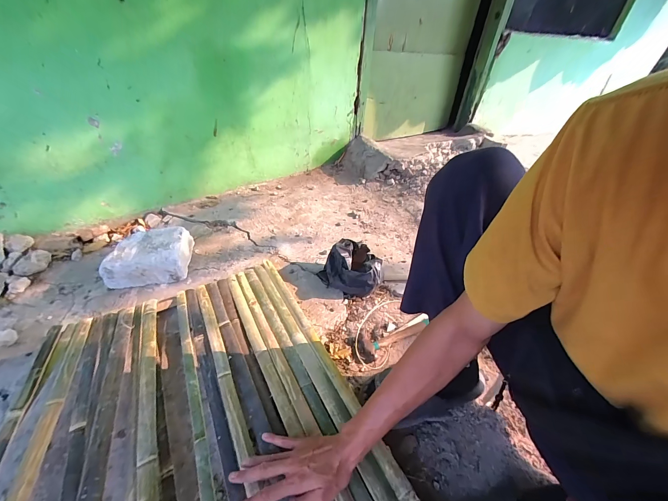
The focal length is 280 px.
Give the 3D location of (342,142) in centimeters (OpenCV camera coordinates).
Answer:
(4.8, -58.9, 153.7)

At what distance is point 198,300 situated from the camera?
32.30 inches

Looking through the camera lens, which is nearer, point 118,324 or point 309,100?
point 118,324

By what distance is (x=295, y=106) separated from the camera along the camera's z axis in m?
1.308

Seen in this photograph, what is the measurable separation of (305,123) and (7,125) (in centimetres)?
103.8

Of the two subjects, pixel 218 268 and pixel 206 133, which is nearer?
pixel 218 268

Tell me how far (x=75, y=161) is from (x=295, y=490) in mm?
1256

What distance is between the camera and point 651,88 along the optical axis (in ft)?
0.579

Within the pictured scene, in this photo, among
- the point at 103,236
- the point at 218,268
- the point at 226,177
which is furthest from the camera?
the point at 226,177

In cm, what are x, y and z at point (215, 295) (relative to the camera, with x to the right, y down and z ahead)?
(-35.7, 13.4, 84.6)

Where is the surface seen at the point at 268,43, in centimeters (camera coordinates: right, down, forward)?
(-25.4, -80.2, 109.3)

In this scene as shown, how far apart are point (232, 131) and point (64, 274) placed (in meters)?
0.811

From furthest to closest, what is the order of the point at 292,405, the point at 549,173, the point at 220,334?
1. the point at 220,334
2. the point at 292,405
3. the point at 549,173

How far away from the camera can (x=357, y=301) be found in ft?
2.840

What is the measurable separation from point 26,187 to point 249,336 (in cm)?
99.4

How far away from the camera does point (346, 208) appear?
130.5cm

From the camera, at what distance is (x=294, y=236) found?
112.9cm

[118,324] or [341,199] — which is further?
[341,199]

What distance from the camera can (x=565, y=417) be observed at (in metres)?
0.293

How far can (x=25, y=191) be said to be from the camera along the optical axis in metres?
0.986

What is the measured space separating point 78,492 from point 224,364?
0.920ft

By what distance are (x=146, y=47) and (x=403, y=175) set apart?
1131 mm

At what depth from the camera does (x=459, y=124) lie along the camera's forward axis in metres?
2.054
